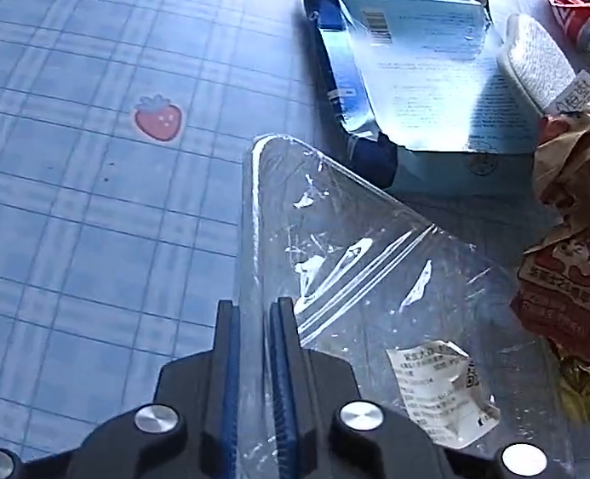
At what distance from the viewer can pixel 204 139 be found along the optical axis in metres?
0.256

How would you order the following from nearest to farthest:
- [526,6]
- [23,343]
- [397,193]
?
[23,343] → [397,193] → [526,6]

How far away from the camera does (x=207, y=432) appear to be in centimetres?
7.7

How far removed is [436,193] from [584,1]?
12.70 inches

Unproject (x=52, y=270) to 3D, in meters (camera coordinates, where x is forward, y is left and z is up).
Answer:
(0.205, 0.102, -0.015)

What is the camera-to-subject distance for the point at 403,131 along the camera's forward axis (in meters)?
0.261

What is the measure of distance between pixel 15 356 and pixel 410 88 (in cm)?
24.2

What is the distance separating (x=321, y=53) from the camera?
0.289 m

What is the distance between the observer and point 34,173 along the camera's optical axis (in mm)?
221

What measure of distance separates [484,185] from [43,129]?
22.8 cm

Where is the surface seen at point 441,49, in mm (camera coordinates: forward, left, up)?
(302, -93, 116)

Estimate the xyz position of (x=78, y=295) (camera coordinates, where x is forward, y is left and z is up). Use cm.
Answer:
(20.4, 8.9, -2.5)

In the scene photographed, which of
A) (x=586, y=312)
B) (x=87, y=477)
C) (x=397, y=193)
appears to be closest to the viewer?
(x=87, y=477)

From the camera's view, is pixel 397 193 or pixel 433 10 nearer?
pixel 397 193

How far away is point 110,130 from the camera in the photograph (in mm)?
242

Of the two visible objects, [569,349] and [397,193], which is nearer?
[569,349]

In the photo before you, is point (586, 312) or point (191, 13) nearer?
point (586, 312)

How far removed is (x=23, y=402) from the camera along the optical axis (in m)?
0.178

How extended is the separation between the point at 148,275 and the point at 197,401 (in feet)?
0.458

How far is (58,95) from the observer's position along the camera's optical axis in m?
0.243

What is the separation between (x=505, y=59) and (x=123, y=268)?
0.753 feet

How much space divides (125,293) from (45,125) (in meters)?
0.097

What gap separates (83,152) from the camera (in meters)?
0.233
